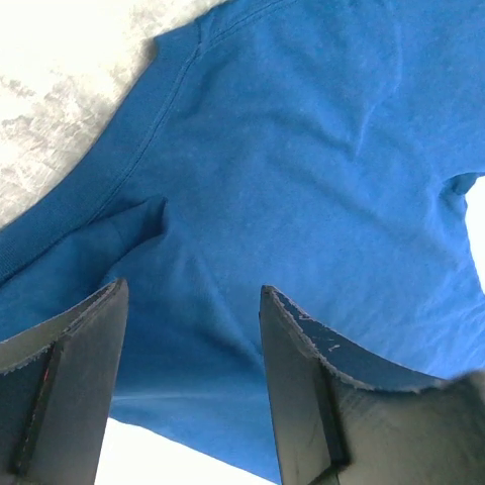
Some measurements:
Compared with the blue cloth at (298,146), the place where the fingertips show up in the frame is lower.
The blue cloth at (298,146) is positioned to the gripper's right.
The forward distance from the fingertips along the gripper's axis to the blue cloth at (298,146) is 4.6 inches.
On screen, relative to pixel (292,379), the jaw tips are higher.
